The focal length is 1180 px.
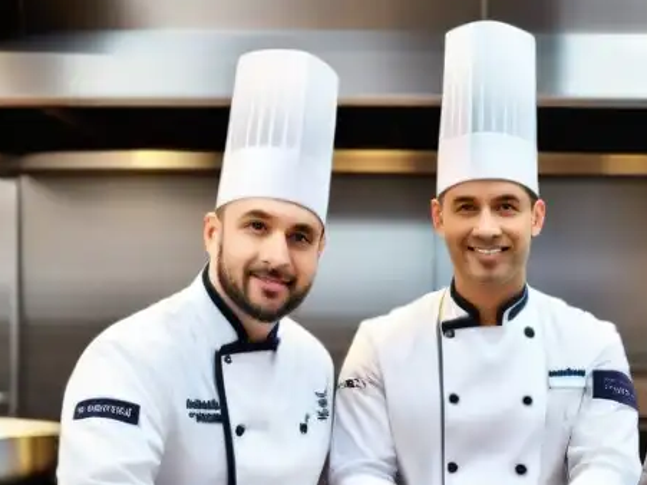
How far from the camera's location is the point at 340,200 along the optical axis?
407 centimetres

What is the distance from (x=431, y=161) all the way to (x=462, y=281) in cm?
166

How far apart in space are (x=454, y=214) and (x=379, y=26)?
174 centimetres

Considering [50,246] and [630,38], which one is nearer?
[630,38]

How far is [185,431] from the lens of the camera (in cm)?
211

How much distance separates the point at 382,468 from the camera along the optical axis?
7.60 ft

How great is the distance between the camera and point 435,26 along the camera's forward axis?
12.7 ft

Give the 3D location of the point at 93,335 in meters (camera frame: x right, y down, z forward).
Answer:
(-0.77, 0.32, 4.12)

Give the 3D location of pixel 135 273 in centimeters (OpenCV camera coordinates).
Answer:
(-64, 11, 416)

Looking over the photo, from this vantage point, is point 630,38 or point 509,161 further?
point 630,38

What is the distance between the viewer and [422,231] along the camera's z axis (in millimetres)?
4019

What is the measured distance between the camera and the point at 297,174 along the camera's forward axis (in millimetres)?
2173

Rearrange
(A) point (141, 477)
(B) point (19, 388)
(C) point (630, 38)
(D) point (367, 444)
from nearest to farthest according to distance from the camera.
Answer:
1. (A) point (141, 477)
2. (D) point (367, 444)
3. (C) point (630, 38)
4. (B) point (19, 388)

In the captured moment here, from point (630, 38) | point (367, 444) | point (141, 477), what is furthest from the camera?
point (630, 38)

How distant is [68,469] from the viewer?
1.94 m

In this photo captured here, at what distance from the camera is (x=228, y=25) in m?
3.95

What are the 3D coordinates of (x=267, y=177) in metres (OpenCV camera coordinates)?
(-0.10, -0.12, 2.15)

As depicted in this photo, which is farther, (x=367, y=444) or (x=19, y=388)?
(x=19, y=388)

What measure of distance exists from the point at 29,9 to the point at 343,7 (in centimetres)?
102

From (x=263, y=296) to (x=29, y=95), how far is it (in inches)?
51.7

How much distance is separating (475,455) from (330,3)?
202 centimetres

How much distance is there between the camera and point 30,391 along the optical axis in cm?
420

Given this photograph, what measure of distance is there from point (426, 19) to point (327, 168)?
1.71 meters
